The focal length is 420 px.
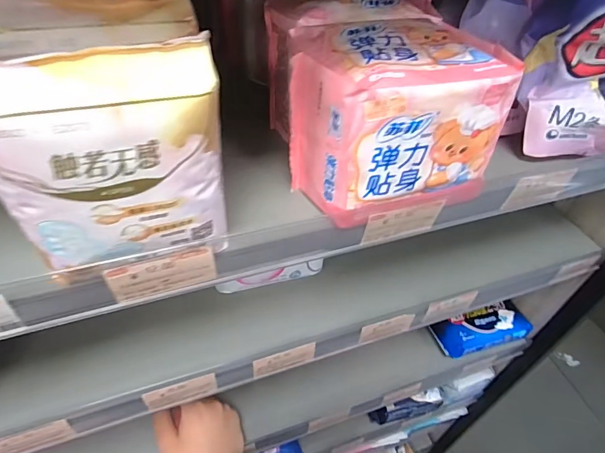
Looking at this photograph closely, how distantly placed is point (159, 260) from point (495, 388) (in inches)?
26.96

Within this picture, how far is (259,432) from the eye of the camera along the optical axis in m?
0.521

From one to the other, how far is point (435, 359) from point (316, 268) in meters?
0.267

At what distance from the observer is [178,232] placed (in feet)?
0.676

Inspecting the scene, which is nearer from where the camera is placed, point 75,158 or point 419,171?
point 75,158

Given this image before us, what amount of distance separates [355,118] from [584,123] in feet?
0.625

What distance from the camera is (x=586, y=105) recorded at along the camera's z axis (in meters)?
0.287

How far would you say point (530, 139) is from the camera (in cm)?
30.5

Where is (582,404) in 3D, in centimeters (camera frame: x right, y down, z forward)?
(113.0, 71.8, 167.8)

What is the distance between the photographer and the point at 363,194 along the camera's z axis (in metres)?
0.240

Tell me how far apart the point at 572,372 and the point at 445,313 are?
5.471ft

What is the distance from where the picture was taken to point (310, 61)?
22.0 centimetres

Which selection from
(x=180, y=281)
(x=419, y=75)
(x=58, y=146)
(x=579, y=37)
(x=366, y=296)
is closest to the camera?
(x=58, y=146)

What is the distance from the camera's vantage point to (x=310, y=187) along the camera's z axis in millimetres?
265

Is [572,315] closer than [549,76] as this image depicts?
No

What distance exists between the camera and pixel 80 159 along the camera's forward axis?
15.7cm

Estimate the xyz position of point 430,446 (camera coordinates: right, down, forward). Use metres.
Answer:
(0.284, 0.489, 0.924)

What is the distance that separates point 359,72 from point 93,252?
156 mm

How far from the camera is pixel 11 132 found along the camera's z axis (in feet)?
0.469

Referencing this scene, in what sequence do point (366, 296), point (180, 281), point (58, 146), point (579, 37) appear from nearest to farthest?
point (58, 146) → point (180, 281) → point (579, 37) → point (366, 296)

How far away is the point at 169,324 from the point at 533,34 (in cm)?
42.1

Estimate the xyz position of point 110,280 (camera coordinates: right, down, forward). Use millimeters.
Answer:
(-99, 28, 216)

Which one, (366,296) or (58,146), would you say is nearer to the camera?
(58,146)
